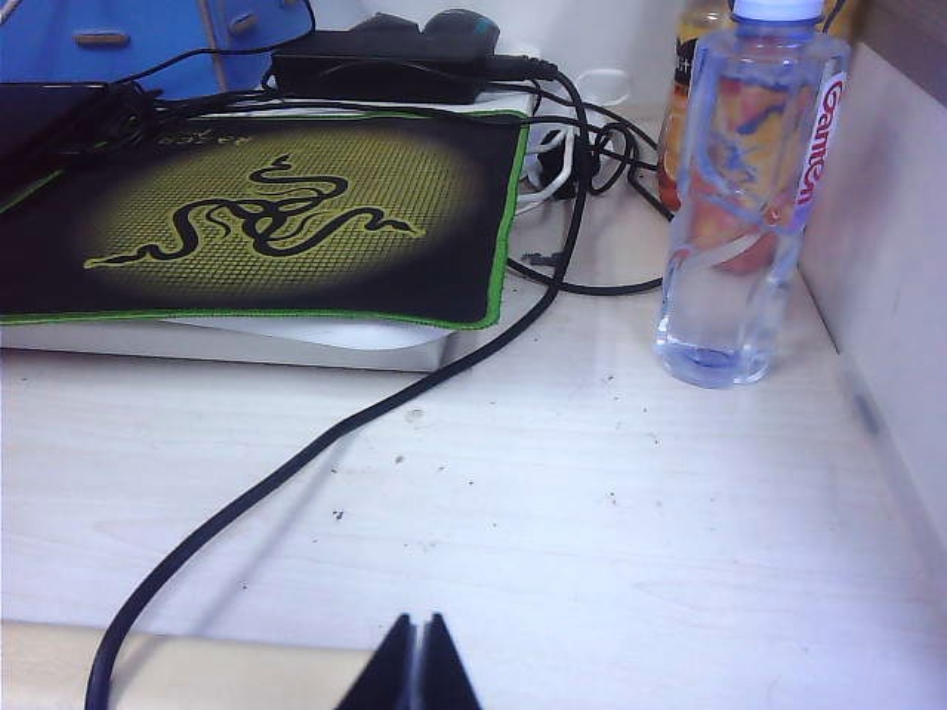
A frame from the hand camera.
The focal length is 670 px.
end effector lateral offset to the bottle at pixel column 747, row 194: right 11 centimeters
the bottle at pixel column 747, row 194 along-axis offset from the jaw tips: 21 centimeters
